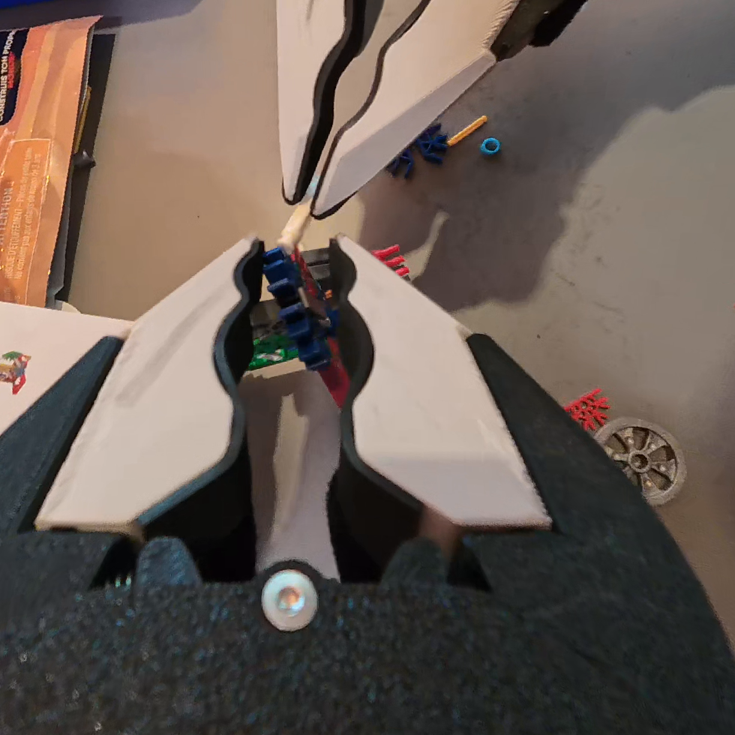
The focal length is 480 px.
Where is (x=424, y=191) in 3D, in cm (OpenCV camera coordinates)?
(3.0, -10.1, 26.4)

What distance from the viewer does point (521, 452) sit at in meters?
0.079

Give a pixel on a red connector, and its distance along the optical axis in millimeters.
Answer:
(586, 406), 259 millimeters

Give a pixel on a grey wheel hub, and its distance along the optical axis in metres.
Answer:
(639, 461), 0.257 metres

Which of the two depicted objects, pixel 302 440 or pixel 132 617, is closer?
pixel 132 617

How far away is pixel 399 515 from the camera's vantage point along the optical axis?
0.072 m

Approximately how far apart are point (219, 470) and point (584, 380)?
22.8 cm

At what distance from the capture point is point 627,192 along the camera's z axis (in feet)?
0.861

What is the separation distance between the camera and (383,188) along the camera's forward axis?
265mm

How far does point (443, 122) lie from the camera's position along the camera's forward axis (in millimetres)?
266

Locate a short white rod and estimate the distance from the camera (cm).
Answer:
(295, 230), 14.1 cm

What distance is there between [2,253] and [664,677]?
0.318 meters

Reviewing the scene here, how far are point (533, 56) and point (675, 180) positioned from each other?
0.333 ft

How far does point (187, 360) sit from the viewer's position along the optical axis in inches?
3.36

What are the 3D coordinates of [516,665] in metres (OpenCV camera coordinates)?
(0.013, 0.027, 0.054)

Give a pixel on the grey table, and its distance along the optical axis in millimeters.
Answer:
(596, 214), 262 millimeters

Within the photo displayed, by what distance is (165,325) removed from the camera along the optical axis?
92mm

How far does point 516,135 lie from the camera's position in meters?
0.265

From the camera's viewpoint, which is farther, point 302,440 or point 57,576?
point 302,440

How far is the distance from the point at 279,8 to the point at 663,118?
23.6 cm
